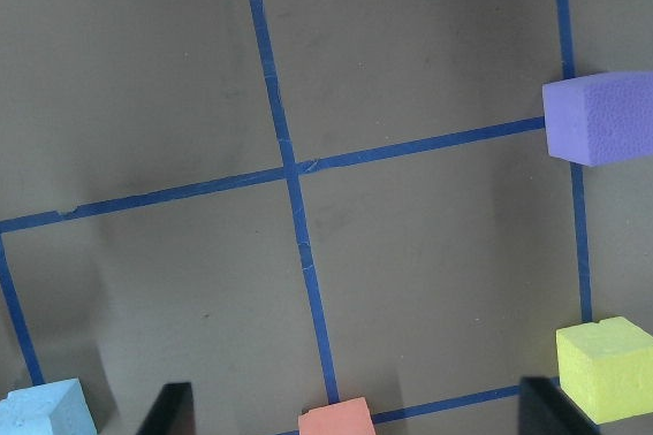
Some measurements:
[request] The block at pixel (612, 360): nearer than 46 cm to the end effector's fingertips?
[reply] Yes
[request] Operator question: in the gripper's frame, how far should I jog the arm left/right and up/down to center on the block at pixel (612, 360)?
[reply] 22.4 cm right, 9.9 cm down
